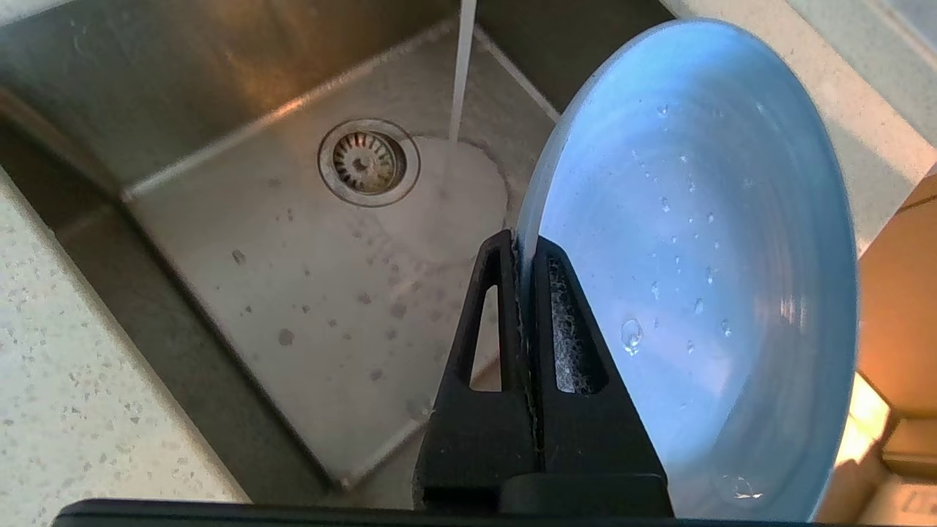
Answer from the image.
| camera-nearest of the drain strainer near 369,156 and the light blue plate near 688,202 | The light blue plate |
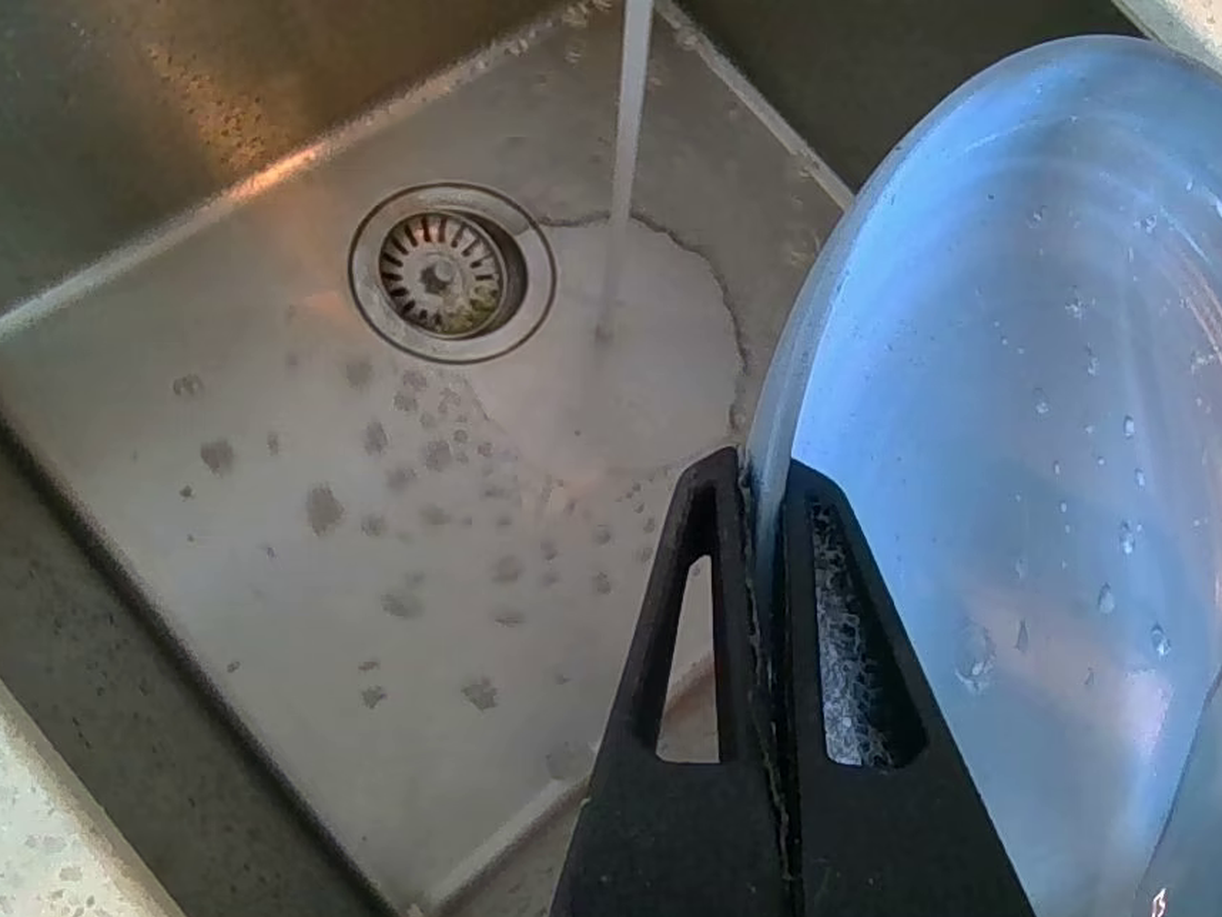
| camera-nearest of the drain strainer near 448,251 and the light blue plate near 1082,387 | The light blue plate |
